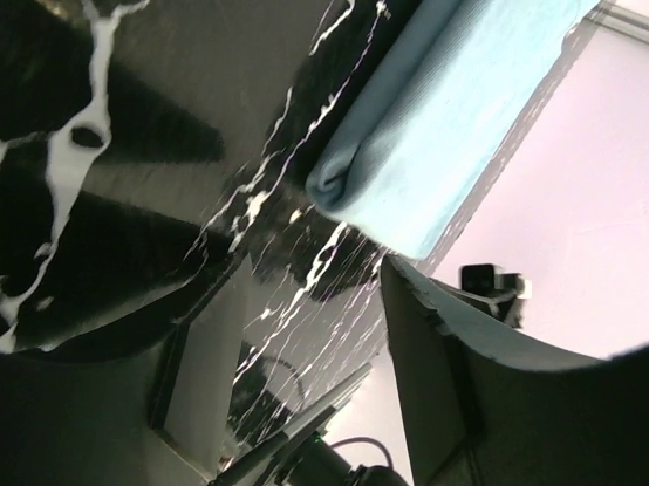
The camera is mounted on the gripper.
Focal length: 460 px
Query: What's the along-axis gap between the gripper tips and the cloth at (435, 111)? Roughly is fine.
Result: 0.06 m
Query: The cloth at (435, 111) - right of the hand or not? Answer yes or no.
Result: yes
